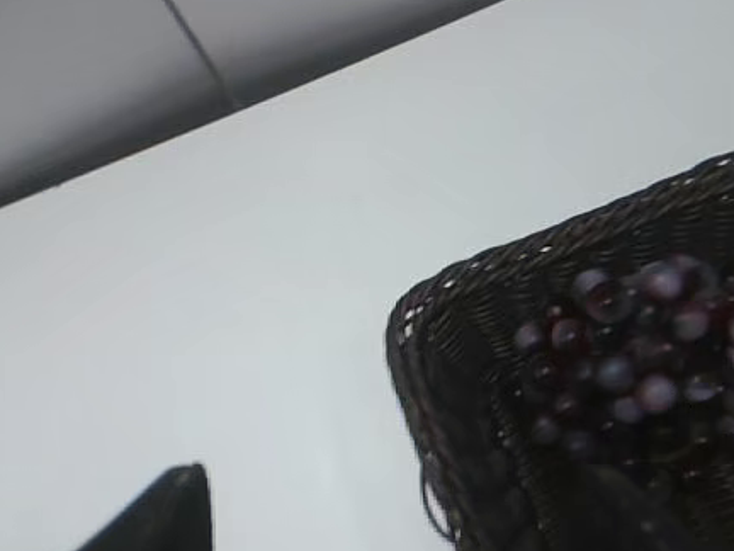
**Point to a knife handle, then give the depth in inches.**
I can't find the knife handle in this picture.

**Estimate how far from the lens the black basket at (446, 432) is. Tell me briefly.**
I'd estimate 13.7 inches.

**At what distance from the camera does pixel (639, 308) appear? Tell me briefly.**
It's roughly 15.4 inches from the lens.

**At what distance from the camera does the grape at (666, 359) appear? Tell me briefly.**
It's about 15.1 inches away.

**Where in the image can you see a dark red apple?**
The camera can't see the dark red apple from here.

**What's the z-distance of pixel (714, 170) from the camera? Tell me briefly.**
14.5 inches from the camera.

